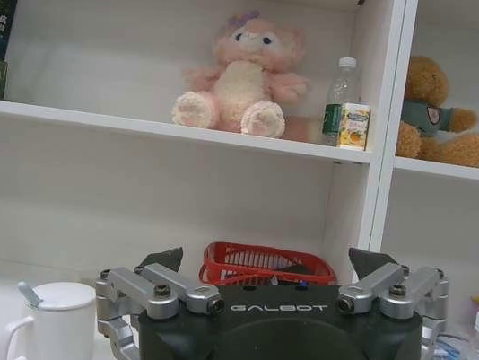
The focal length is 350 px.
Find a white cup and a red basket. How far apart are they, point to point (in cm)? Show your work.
White cup: at (55, 338), depth: about 42.9 cm
Red basket: at (222, 256), depth: about 78.9 cm
Gap in the image plane: about 18.0 cm
Depth gap = 78.9 - 42.9 = 36.0 cm
Distance = sqrt(gap in the image plane^2 + depth gap^2) = sqrt(18.0^2 + 36.0^2) = 40.2 cm
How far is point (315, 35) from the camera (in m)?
0.793
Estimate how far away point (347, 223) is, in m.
0.646
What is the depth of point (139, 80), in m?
0.795
